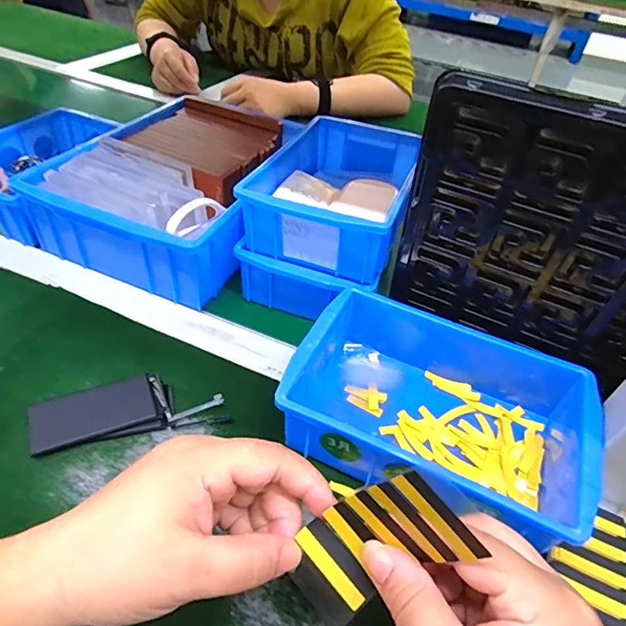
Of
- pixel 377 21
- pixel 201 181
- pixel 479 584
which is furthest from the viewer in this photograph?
pixel 377 21

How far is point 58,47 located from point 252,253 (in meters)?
1.025

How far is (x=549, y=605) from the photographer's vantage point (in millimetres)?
153

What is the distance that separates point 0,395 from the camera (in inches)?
13.67

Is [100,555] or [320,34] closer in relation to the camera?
[100,555]

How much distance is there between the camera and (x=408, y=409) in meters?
0.362

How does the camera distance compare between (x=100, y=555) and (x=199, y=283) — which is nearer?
(x=100, y=555)

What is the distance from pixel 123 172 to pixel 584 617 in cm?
47.5

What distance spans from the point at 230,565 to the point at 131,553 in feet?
0.124

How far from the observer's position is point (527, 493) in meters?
0.311

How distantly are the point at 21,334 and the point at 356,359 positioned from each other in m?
0.286

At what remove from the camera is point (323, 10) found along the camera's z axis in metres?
0.829

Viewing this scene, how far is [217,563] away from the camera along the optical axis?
6.96 inches

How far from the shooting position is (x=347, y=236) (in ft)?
1.183

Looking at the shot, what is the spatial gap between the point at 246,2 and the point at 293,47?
0.391 ft

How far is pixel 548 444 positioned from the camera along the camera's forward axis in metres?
0.342

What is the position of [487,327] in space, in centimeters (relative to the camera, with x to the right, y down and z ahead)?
(14.0, 1.2, 36.7)

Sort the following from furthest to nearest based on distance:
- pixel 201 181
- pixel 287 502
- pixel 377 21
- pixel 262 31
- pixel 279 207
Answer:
1. pixel 262 31
2. pixel 377 21
3. pixel 201 181
4. pixel 279 207
5. pixel 287 502

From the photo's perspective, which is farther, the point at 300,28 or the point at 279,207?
the point at 300,28

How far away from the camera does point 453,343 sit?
387 mm

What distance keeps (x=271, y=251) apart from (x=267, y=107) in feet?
1.496

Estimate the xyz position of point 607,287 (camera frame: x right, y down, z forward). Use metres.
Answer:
(0.190, -0.017, 0.295)

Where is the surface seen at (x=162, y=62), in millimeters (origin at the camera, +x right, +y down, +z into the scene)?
(-262, -436, 794)
